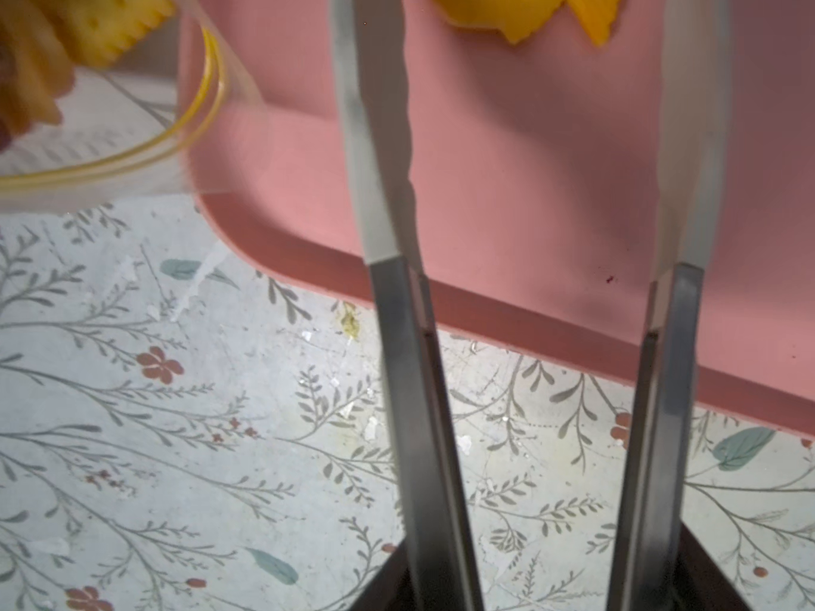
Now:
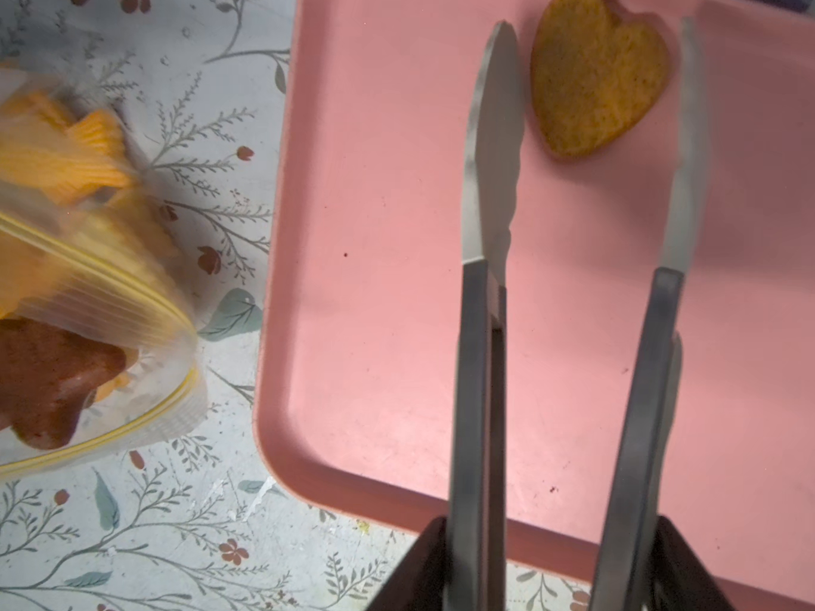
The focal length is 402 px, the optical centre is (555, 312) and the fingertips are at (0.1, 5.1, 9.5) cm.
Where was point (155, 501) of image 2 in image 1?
[25, 288]
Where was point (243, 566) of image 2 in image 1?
[176, 385]
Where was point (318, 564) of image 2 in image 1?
[286, 382]
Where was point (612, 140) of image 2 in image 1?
out of view
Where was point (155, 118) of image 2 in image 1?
out of view
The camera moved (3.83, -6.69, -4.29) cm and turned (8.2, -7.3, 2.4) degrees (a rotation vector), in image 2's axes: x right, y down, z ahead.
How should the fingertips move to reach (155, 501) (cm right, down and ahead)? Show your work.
Same point in image 1: (25, 288)
Lens distortion: small, but non-square pixels can throw off triangulation
Estimated depth ≈ 19.8 cm
Right of the camera ≈ -19.8 cm
Down from the camera ≈ 8.7 cm
Offset = (right, down, depth) − fingertips = (-19.8, 8.7, 19.8) − (0.1, 5.1, 9.5) = (-19.9, 3.6, 10.3) cm
Between the fingers? no
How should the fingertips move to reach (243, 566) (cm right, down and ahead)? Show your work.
Same point in image 1: (176, 385)
Lens distortion: small, but non-square pixels can throw off triangulation
Estimated depth ≈ 20.2 cm
Right of the camera ≈ -15.7 cm
Down from the camera ≈ 12.0 cm
Offset = (right, down, depth) − fingertips = (-15.7, 12.0, 20.2) − (0.1, 5.1, 9.5) = (-15.8, 6.9, 10.7) cm
Between the fingers? no
